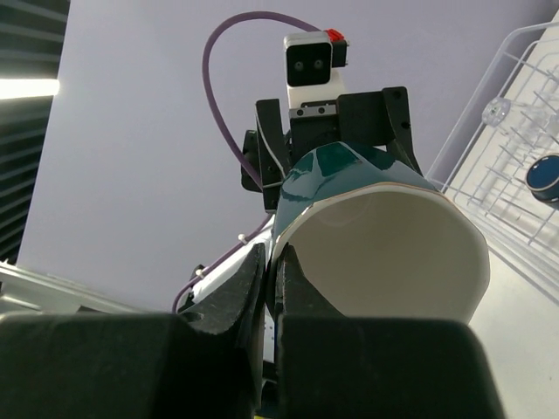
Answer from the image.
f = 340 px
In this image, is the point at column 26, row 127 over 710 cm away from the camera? No.
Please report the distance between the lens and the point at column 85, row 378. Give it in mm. Roughly 30 mm.
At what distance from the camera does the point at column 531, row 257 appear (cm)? Roughly 50.4 cm.
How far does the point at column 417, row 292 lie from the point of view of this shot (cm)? Roughly 16.7 cm.
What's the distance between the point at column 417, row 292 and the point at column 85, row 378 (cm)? Roughly 16.1 cm.
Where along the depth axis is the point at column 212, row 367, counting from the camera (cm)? Roughly 5.0 cm.
